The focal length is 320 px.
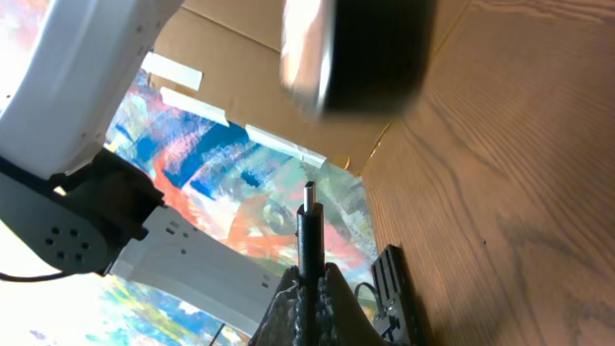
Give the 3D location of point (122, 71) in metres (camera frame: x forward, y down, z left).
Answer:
(0.222, -0.072, 0.130)

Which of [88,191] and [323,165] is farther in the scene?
[323,165]

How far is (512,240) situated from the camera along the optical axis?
0.339 meters

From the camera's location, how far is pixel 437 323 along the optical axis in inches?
15.38

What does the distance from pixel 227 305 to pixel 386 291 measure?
0.278 m

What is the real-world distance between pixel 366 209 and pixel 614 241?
712 mm

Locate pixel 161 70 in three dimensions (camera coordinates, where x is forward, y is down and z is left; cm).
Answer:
(76.3, -24.9, 35.2)

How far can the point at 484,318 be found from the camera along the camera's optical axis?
1.088 ft

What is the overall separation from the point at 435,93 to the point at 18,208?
655 millimetres

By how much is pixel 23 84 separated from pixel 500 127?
0.493m

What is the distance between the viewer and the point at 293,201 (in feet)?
3.149

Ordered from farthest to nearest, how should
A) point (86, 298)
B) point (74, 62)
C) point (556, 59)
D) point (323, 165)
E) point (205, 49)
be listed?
point (86, 298) → point (323, 165) → point (205, 49) → point (556, 59) → point (74, 62)

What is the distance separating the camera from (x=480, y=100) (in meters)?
0.492

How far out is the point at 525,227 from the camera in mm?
329

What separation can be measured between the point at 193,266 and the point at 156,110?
665mm

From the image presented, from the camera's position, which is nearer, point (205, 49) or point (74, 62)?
point (74, 62)

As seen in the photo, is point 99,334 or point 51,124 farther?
point 99,334

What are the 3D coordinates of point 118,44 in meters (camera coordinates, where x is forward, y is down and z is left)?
(0.203, -0.083, 0.122)

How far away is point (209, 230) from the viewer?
1.034 metres

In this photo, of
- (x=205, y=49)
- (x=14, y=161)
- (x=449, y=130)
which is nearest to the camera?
(x=14, y=161)

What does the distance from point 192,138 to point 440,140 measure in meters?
0.627

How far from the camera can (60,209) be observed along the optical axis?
0.751 ft

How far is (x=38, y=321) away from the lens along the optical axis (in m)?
1.292
